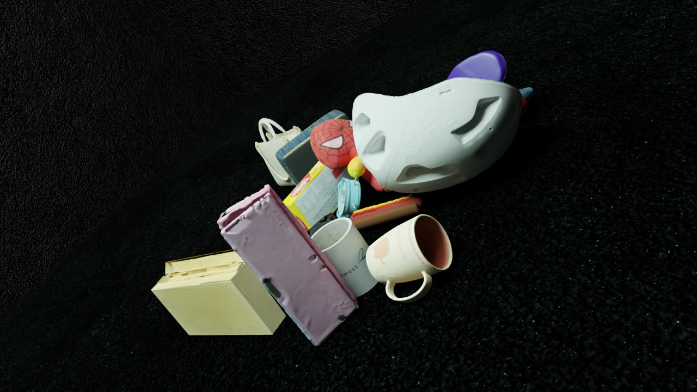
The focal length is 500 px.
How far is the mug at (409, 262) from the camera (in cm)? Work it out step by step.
Opposite edges: (376, 280), (444, 229)
Actual span: about 12.0 cm
Span in the image = sqrt((444 - 376)^2 + (280 - 229)^2) = 85 px
Distance = focal length * actual span / span in the image = 500 * 12.0 / 85 = 70.6 cm
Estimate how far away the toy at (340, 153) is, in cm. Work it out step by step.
Opposite edges: (338, 119), (376, 190)
Actual span: about 16.4 cm
Span in the image = sqrt((376 - 338)^2 + (190 - 119)^2) = 81 px
Distance = focal length * actual span / span in the image = 500 * 16.4 / 81 = 101.2 cm
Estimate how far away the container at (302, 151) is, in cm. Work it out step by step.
Opposite edges: (340, 110), (285, 171)
Actual span: about 19.2 cm
Span in the image = sqrt((340 - 285)^2 + (171 - 110)^2) = 82 px
Distance = focal length * actual span / span in the image = 500 * 19.2 / 82 = 117.1 cm
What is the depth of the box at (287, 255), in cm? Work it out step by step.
Opposite edges: (237, 202), (339, 324)
Actual span: about 22.1 cm
Span in the image = sqrt((339 - 237)^2 + (324 - 202)^2) = 159 px
Distance = focal length * actual span / span in the image = 500 * 22.1 / 159 = 69.5 cm
